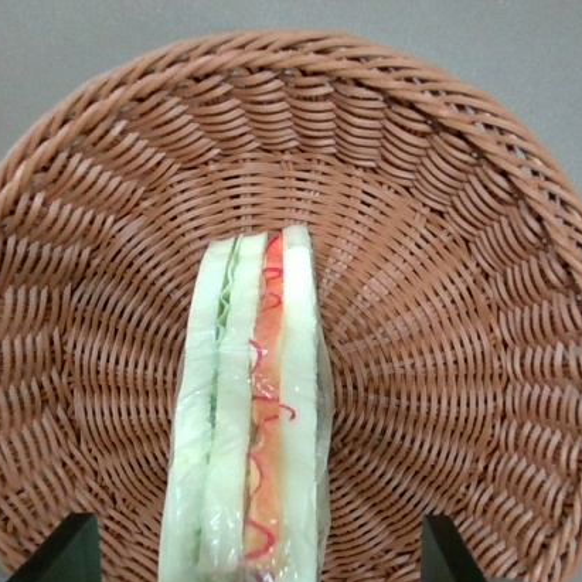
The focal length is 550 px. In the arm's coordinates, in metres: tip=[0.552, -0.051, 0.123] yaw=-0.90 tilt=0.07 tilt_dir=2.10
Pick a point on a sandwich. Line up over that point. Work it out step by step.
Sandwich: pixel (245, 452)
Where the gripper would land: (267, 512)
Offset right in the picture ≈ -0.009 m
Offset up in the picture ≈ 0.015 m
Picture right, in the arm's axes = (cos(yaw), sin(yaw)) = (cos(-0.90), sin(-0.90)) = (0.622, -0.783)
Picture up, in the arm's axes = (-sin(yaw), cos(yaw)) = (0.783, 0.622)
Move = offset right × picture right + offset up × picture up = -0.009 × (0.622, -0.783) + 0.015 × (0.783, 0.622) = (0.006, 0.016) m
Target = tip + move = (0.552, -0.051) + (0.006, 0.016) = (0.558, -0.035) m
Length of the move = √(0.006² + 0.016²) = 0.017 m
Lined up already (within 0.02 m)? 0.017 < 0.02, so yes
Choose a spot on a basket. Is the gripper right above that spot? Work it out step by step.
Basket: pixel (472, 312)
Where the gripper would land: (267, 512)
Offset right in the picture ≈ 0.085 m
Offset up in the picture ≈ 0.052 m
Picture right, in the arm's axes = (cos(yaw), sin(yaw)) = (cos(-0.90), sin(-0.90)) = (0.622, -0.783)
Picture up, in the arm's axes = (-sin(yaw), cos(yaw)) = (0.783, 0.622)
Move = offset right × picture right + offset up × picture up = 0.085 × (0.622, -0.783) + 0.052 × (0.783, 0.622) = (0.094, -0.034) m
Target = tip + move = (0.552, -0.051) + (0.094, -0.034) = (0.646, -0.085) m
Length of the move = √(0.094² + (-0.034)²) = 0.100 m
Lined up (within 0.02 m)? 0.100 ≥ 0.02, so no
